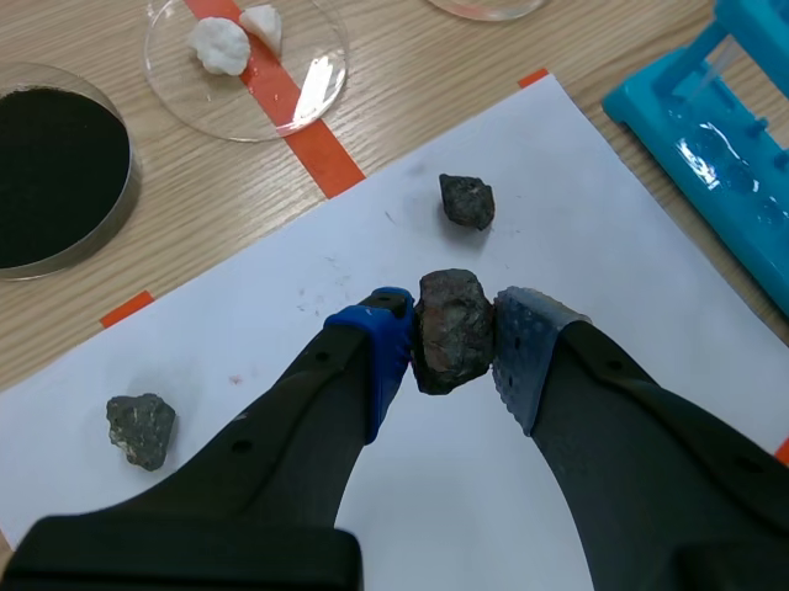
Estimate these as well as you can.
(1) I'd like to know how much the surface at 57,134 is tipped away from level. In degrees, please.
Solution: 3°
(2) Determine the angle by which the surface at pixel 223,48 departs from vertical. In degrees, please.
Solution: 70°
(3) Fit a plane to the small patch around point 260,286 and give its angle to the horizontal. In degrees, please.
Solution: 1°
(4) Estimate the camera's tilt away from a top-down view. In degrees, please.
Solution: 18°
